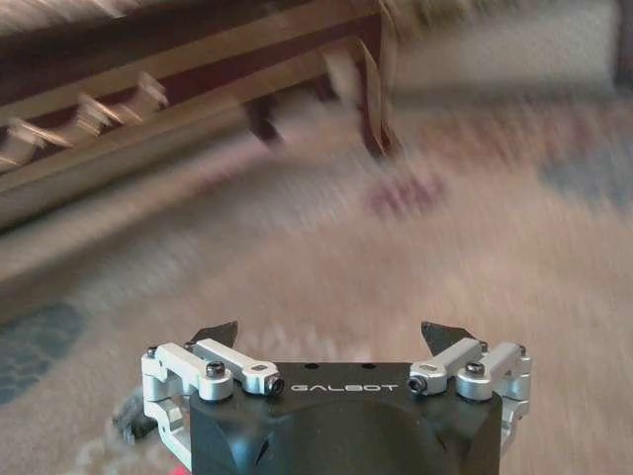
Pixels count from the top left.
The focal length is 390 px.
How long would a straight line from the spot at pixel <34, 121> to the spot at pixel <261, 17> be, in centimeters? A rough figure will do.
47
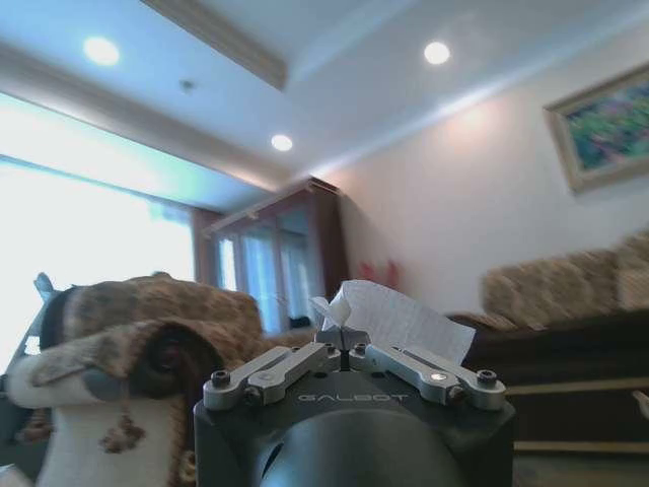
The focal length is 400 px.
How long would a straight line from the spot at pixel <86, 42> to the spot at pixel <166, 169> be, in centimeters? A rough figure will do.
127
